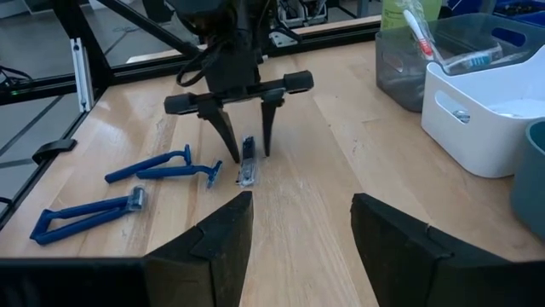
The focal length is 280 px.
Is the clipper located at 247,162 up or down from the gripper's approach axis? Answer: down
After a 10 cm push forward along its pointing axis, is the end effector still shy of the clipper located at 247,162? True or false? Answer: true
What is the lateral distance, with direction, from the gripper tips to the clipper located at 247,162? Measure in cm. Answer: left by 4.5
